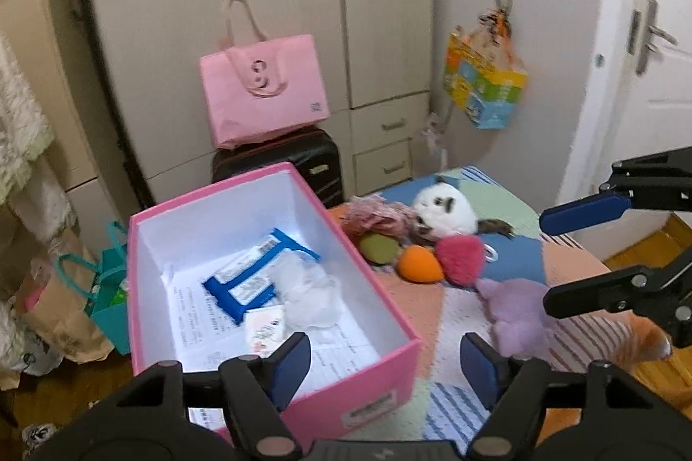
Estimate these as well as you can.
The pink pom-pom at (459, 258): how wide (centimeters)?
5.5 cm

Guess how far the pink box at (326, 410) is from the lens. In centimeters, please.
24.0 cm

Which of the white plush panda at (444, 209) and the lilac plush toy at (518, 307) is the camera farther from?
The white plush panda

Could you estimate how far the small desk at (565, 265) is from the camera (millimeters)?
446 mm

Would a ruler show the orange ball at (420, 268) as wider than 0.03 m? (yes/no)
Yes

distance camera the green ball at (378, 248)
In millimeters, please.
431 mm

